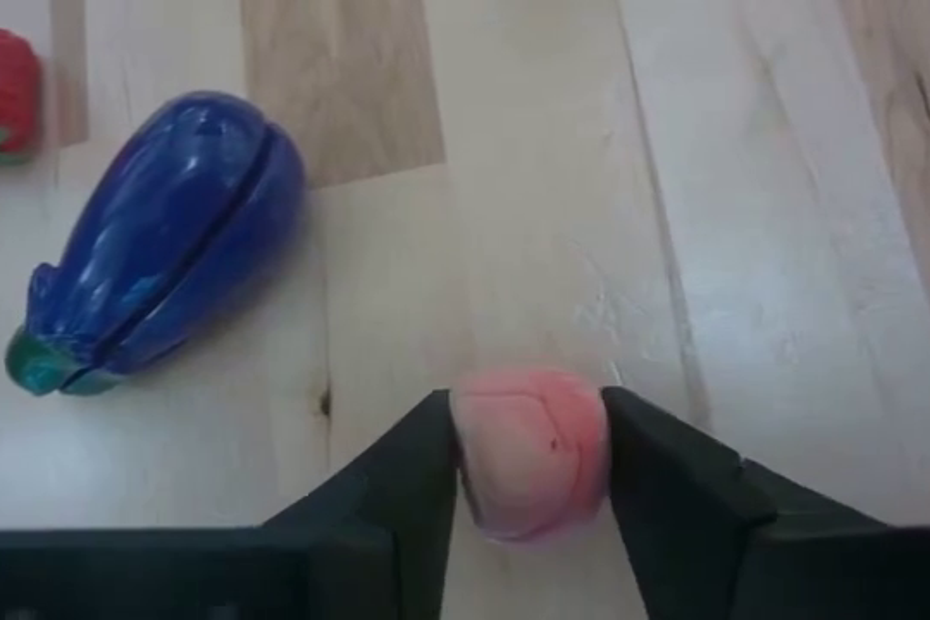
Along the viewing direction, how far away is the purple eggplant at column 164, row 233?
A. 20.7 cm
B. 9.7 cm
B
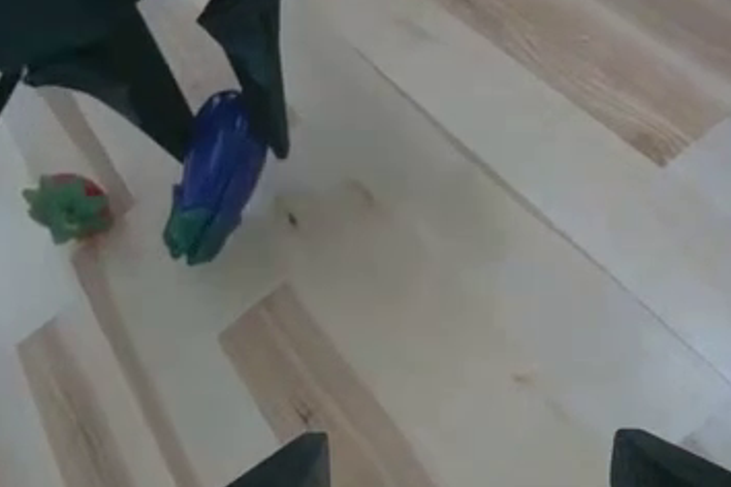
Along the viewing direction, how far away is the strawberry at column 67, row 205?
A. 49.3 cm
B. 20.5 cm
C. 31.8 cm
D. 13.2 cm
C
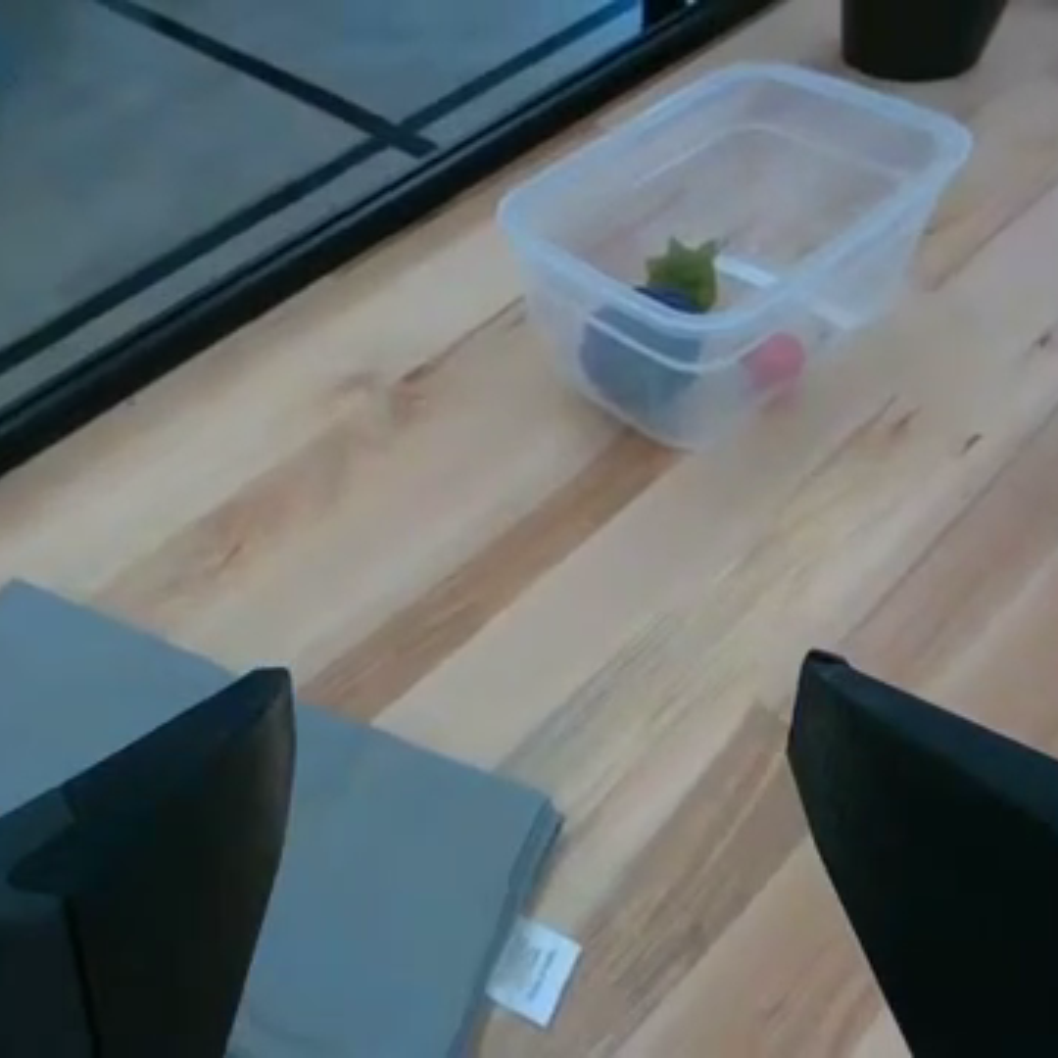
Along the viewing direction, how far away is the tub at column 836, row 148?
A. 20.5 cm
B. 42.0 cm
B
